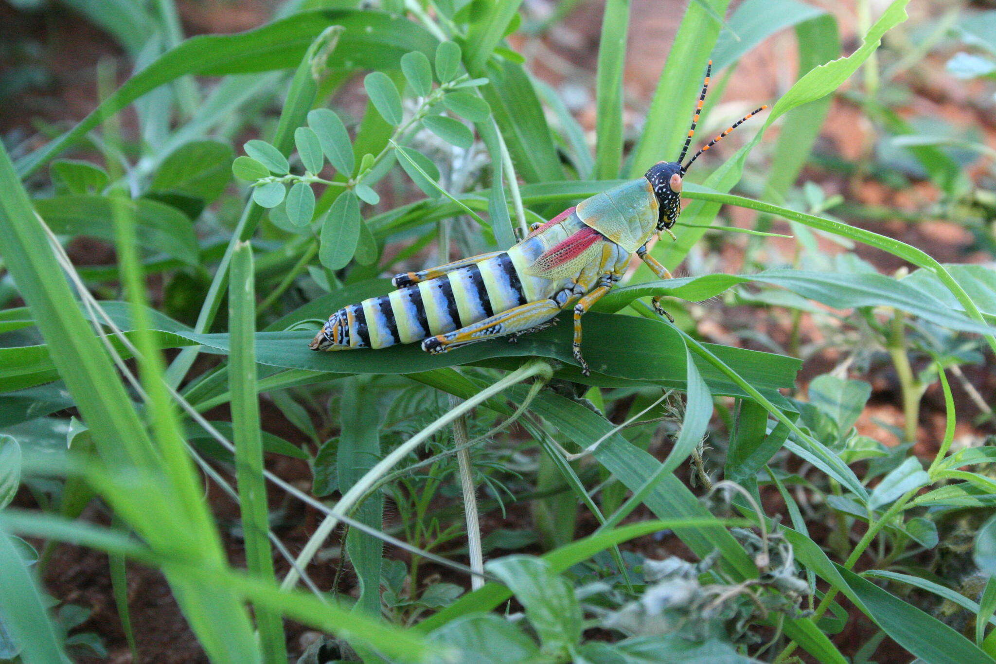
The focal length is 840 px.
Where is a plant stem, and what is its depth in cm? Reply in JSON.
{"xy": [395, 460], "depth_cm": 6.9}
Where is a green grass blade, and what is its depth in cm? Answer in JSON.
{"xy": [257, 55], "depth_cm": 9.9}
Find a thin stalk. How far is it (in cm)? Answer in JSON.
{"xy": [213, 432], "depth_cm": 6.4}
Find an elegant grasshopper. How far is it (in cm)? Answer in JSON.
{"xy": [525, 272], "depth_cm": 8.2}
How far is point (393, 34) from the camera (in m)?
0.098
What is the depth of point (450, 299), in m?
0.081
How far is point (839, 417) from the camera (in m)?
0.084
